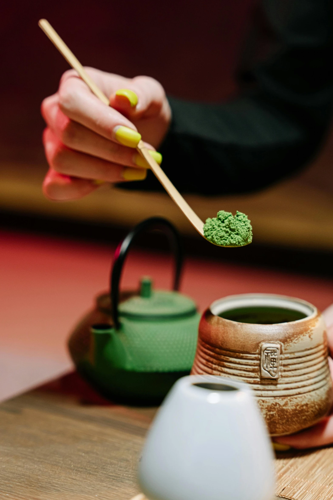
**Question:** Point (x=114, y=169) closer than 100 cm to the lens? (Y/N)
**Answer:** Y

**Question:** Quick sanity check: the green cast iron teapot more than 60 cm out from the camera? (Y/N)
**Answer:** Y

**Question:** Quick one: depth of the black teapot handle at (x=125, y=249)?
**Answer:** 80.9 cm

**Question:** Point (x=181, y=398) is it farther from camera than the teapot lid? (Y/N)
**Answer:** N

